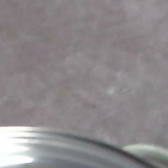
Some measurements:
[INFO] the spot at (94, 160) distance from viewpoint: 24.8 cm
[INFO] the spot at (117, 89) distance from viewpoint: 51.2 cm
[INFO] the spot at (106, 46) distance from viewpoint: 58.5 cm
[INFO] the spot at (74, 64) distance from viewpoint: 53.9 cm
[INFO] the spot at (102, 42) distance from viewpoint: 59.1 cm
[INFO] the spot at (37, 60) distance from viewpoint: 53.5 cm
